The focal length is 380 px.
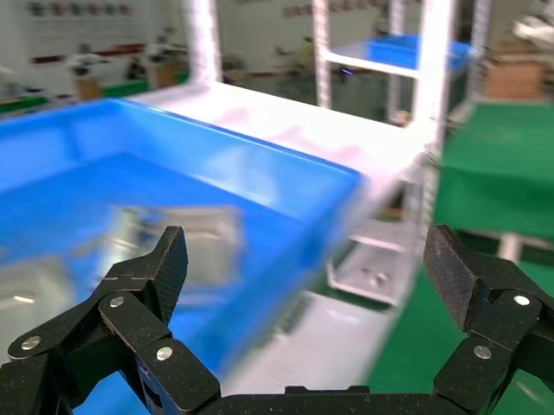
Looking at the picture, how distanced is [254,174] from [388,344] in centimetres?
40.9

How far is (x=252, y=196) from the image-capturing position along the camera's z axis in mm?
400

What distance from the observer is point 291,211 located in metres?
0.374

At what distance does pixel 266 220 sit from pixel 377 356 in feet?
1.205

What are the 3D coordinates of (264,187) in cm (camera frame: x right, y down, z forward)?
(-1.3, -2.1, 38.6)

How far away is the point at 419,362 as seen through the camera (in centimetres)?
58.9

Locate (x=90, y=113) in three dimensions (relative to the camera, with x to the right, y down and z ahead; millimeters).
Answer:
(-228, -115, 459)

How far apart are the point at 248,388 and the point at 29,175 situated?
0.432 meters

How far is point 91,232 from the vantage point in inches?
13.74

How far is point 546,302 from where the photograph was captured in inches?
4.11

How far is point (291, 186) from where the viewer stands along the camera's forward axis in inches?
14.36

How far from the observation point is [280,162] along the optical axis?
14.32 inches

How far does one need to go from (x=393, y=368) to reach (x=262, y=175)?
397 millimetres

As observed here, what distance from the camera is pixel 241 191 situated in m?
0.407

